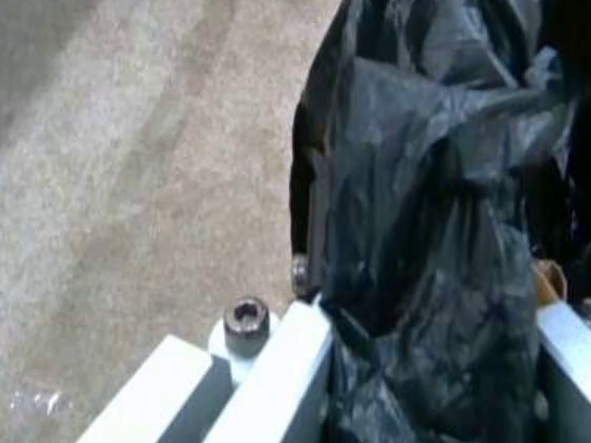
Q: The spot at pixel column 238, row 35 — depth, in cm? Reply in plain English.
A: The spot at pixel column 238, row 35 appears at a camera distance of 76.1 cm.
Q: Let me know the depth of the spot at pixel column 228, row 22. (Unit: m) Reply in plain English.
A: From where the picture was taken, the spot at pixel column 228, row 22 is about 0.772 m away.
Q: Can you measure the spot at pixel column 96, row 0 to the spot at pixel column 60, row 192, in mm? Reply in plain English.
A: In the real scene, the spot at pixel column 96, row 0 and the spot at pixel column 60, row 192 are separated by 276 mm, point to point.
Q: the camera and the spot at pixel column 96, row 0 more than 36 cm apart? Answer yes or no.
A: Yes
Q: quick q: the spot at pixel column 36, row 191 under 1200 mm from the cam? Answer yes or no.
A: Yes
